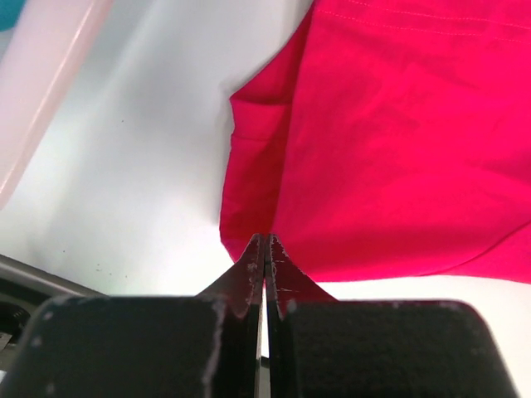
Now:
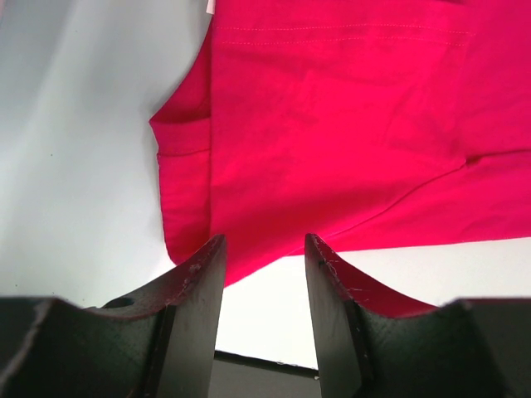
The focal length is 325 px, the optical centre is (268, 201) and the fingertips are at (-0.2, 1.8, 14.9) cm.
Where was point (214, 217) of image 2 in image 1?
[278, 217]
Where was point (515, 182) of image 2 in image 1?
out of view
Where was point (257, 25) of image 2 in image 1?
[367, 0]
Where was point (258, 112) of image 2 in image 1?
[347, 102]
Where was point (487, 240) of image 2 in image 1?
out of view
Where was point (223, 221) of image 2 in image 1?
[288, 226]
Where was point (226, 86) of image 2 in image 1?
[320, 64]
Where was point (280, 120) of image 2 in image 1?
[371, 115]
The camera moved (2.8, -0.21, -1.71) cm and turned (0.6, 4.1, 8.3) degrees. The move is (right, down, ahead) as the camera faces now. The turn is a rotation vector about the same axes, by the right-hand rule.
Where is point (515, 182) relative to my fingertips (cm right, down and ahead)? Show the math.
In image 1: out of view, so can't triangulate
Depth ≈ 27.3 cm
Right of the camera ≈ 21.0 cm
Down from the camera ≈ -1.7 cm
From the fingertips = (right, down, depth) - fingertips = (21.0, -1.7, 27.3) - (-0.2, 1.8, 14.9) = (21.2, -3.5, 12.4) cm
Between the fingers? no
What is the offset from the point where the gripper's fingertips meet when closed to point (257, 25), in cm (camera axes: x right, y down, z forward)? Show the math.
In image 1: (367, 0)
Lens distortion: small
Without the rotation = (367, 0) rotated by (-0.6, -4.1, -8.3) degrees = (313, -2)
Shift in x = 313 - 257 = 56 px
Pixels from centre = 313 - 268 = 45 px
Depth = (focal length · move right - pixels from centre · move ahead) / shift = (325 · 2.8 - 45 · (-1.71)) / 56 = (910 - (-76.95)) / 56 = 986.95 / 56 = 17.6 cm
Right of the camera = (x - centre x) · depth / focal length = (257 - 268) · 17.6 / 325 = -0.6 cm
Down from the camera = (y - centre y) · depth / focal length = (25 - 201) · 17.6 / 325 = -9.5 cm
From the fingertips = (right, down, depth) - fingertips = (-0.6, -9.5, 17.6) - (-0.2, 1.8, 14.9) = (-0.4, -11.3, 2.7) cm
Between the fingers? no
